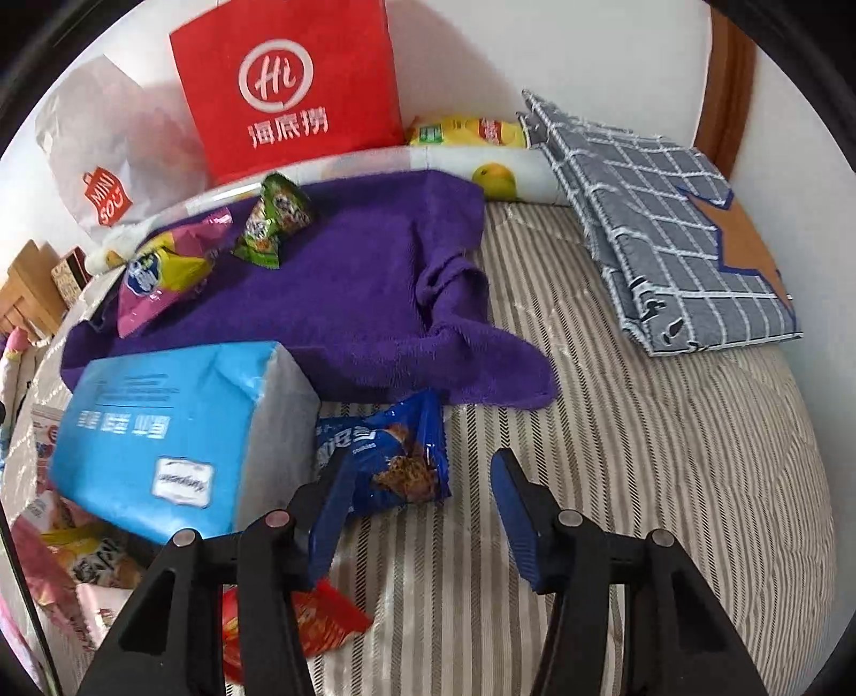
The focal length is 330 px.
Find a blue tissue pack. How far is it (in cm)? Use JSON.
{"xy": [200, 438], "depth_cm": 9.1}
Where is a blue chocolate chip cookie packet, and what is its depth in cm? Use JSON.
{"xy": [396, 448], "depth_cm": 13.4}
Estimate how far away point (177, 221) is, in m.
0.260
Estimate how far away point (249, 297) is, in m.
0.214
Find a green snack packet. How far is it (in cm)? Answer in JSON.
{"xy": [283, 209], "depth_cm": 22.7}
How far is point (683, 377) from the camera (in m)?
0.161
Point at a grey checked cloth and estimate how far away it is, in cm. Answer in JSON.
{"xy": [675, 295], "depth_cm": 15.8}
